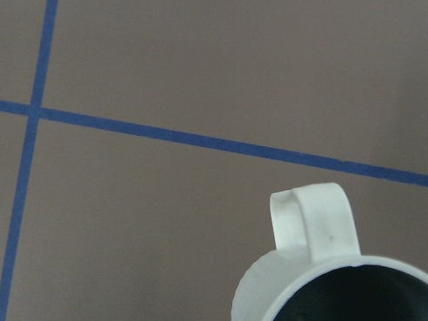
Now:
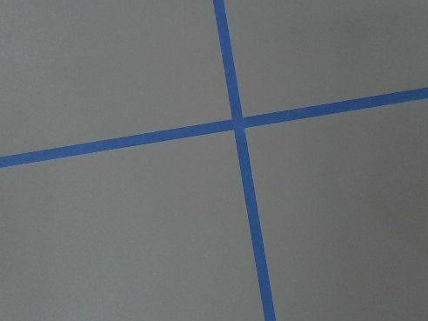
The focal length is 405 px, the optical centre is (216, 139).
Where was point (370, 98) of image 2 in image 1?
[172, 132]
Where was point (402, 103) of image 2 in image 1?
[202, 147]
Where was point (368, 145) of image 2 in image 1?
[153, 178]
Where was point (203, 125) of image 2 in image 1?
[0, 100]
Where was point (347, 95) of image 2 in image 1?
[151, 120]
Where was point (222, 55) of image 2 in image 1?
[44, 36]
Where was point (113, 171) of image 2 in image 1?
out of view
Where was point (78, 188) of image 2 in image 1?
out of view
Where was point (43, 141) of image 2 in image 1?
out of view
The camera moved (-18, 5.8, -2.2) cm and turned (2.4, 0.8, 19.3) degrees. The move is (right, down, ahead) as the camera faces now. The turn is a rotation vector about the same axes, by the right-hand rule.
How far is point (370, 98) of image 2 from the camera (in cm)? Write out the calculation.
Match in image 1: (172, 132)
Lens distortion: small
Corrected for the turn = (172, 132) rotated by (-2.4, -0.8, -19.3) degrees = (169, 165)
Shift in x = 169 - 370 = -201 px
Pixels from centre = 169 - 216 = -47 px
Depth = (focal length * move right - pixels from centre * move ahead) / shift = (405 * (-18) - (-47) * (-2.2)) / (-201) = (-7290 - 103.4) / (-201) = -7393.4 / (-201) = 36.8 cm
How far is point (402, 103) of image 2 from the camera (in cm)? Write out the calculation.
Match in image 1: (202, 147)
Lens distortion: small
Corrected for the turn = (202, 147) rotated by (-2.4, -0.8, -19.3) degrees = (203, 169)
Shift in x = 203 - 402 = -199 px
Pixels from centre = 203 - 216 = -13 px
Depth = (focal length * move right - pixels from centre * move ahead) / shift = (405 * (-18) - (-13) * (-2.2)) / (-199) = (-7290 - 28.6) / (-199) = -7318.6 / (-199) = 36.8 cm
